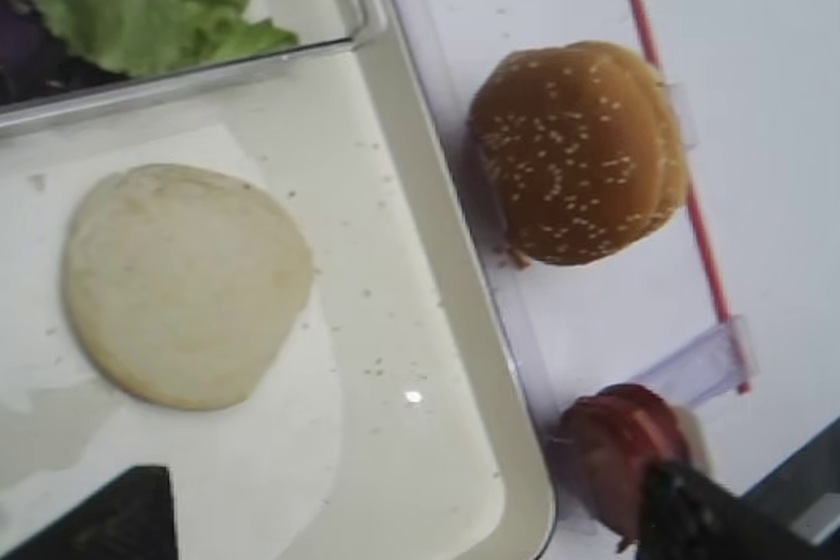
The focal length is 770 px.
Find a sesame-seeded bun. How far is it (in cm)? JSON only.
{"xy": [571, 133], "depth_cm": 29.2}
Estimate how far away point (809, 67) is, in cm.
51.1
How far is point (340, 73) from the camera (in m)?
0.325
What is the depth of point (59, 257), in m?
0.264
